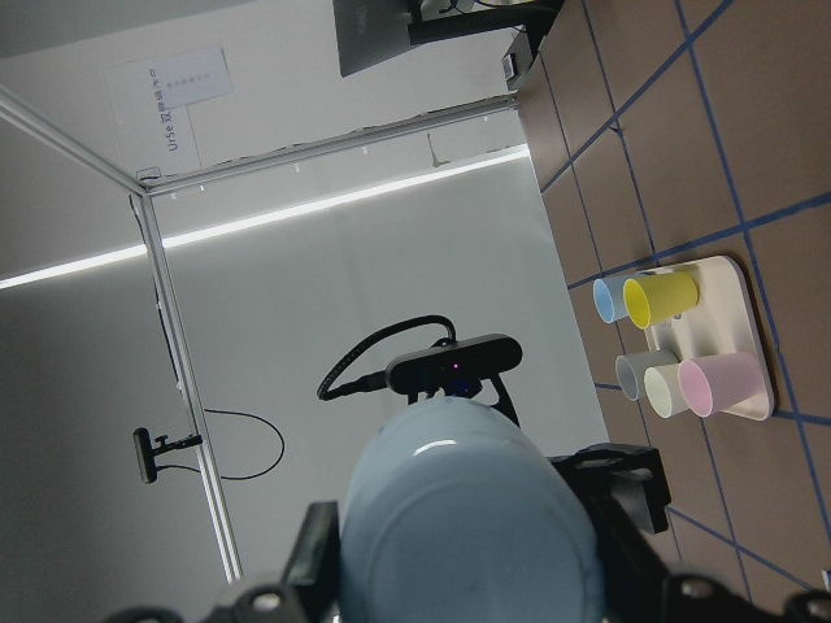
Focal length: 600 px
Could a parallel gripper set to 130 mm close around the pink cup? Reply YES or NO.

YES

What's the depth to the pink cup in mm? Just the number.

749

